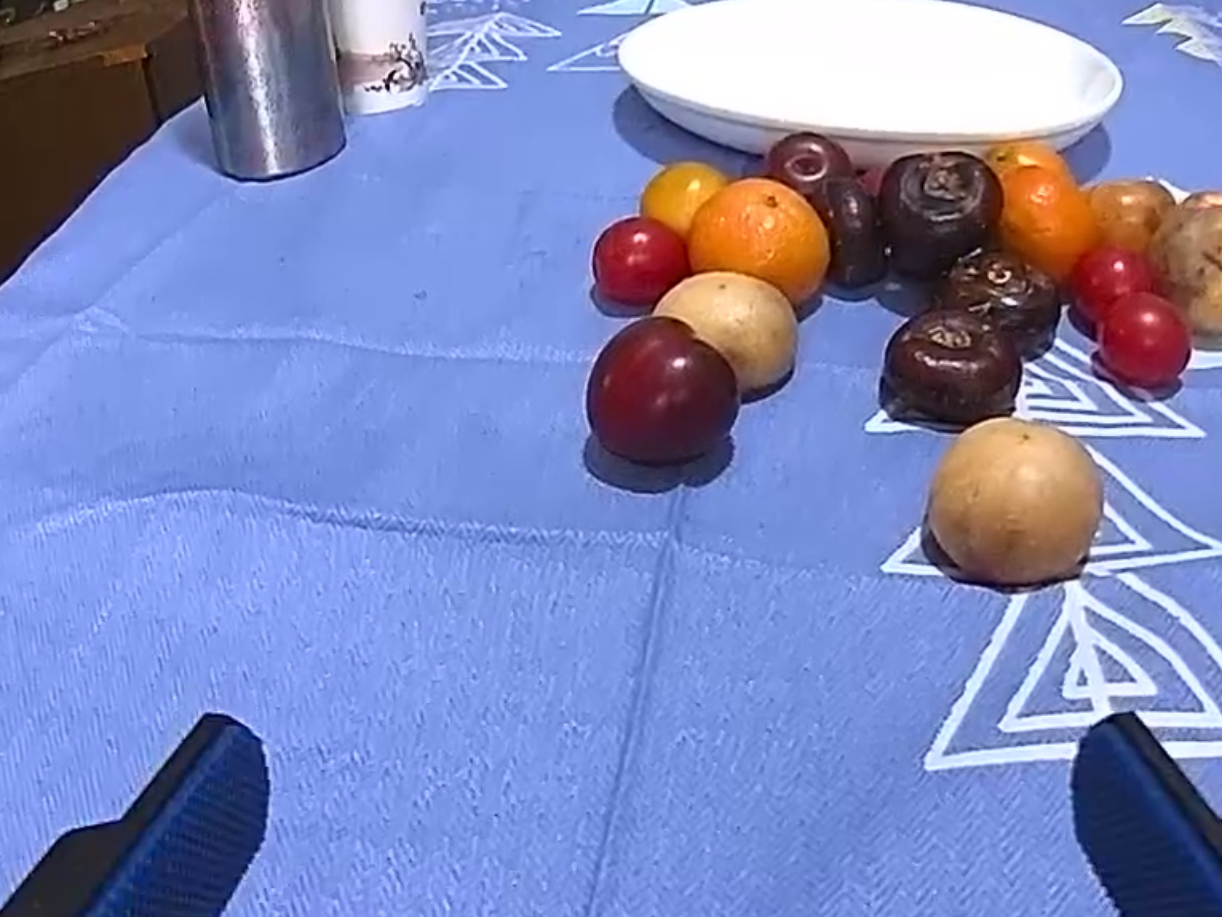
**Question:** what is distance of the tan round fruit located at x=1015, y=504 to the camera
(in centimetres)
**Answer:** 21.9 centimetres

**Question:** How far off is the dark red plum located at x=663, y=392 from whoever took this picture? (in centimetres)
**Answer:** 25.2 centimetres

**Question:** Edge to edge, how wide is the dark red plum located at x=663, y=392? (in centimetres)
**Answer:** 3.8 centimetres

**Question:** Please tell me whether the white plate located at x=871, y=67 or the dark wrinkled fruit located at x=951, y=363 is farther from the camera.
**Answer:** The white plate

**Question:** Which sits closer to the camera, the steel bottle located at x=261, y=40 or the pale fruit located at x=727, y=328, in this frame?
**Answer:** The pale fruit

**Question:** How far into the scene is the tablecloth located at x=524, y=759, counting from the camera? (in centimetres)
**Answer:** 19.6 centimetres

